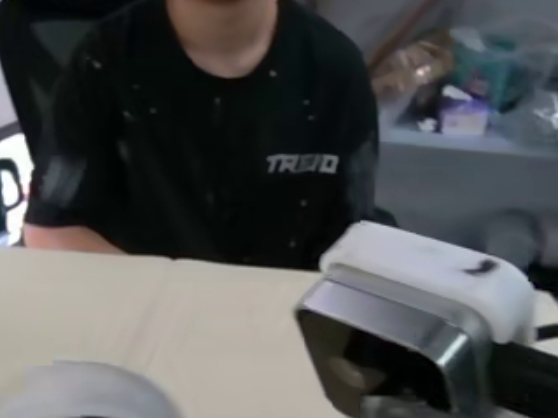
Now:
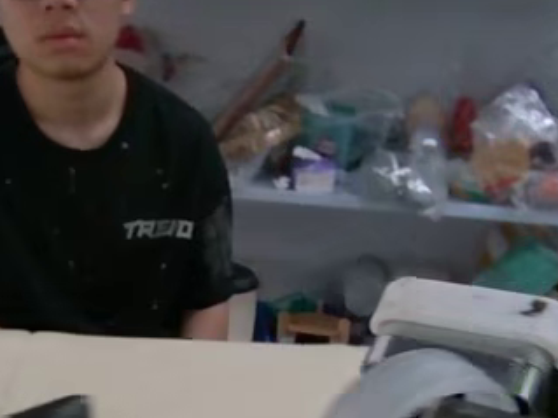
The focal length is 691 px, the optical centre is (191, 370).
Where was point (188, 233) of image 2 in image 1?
[331, 168]
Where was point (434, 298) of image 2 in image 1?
moved
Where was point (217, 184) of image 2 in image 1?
[365, 118]
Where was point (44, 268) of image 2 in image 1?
[183, 201]
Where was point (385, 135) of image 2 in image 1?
[548, 74]
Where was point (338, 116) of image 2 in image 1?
[496, 51]
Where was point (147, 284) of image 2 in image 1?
[286, 221]
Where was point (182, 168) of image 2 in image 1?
[330, 99]
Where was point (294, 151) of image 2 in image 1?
[444, 91]
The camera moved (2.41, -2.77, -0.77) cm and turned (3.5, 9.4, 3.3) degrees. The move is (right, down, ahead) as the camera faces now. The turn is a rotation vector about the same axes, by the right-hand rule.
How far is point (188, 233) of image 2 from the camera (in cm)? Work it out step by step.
In image 1: (331, 168)
Lens distortion: small
Without the rotation = (331, 168) rotated by (-3.5, -9.4, -3.3) degrees = (204, 212)
Parallax in y = 212 - 233 = -21 px
Pixels from centre = 212 - 370 = -158 px
Depth = (focal length * move down - pixels from centre * move ahead) / parallax = (691 * (-2.77) - (-158) * (-0.77)) / (-21) = (-1914.07 - 121.66) / (-21) = -2035.73 / (-21) = 96.9 cm
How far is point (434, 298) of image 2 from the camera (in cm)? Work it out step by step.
In image 1: it moved, so can't triangulate
Depth: about 16.7 cm
